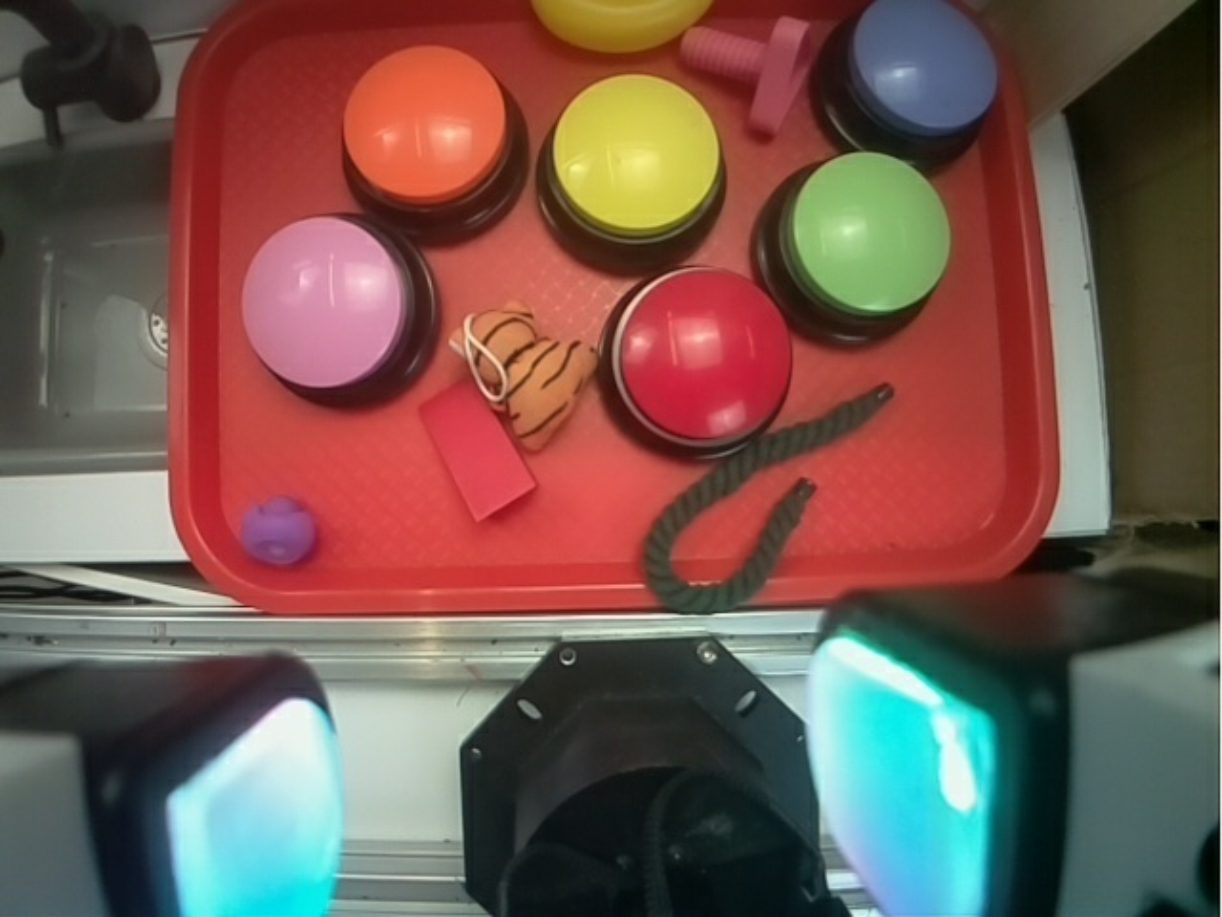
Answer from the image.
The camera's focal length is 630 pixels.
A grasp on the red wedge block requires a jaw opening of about 3.0 cm.
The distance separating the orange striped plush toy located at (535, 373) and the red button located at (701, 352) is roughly 6.8 cm.
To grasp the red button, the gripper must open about 7.4 cm.
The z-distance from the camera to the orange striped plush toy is 25.4 cm.
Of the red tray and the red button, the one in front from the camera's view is the red button.
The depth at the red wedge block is 27.3 cm.
